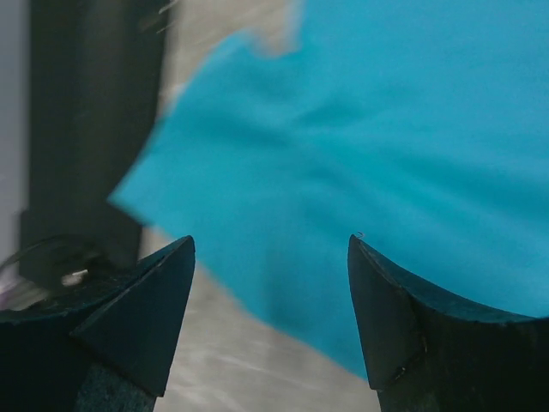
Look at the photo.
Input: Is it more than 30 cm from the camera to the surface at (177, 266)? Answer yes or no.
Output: No.
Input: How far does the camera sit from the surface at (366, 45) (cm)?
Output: 18.7
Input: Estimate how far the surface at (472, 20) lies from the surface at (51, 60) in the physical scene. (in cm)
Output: 27.7
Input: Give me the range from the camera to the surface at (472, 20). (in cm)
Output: 17.1
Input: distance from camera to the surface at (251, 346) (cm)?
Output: 25.2
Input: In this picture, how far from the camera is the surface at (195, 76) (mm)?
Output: 219
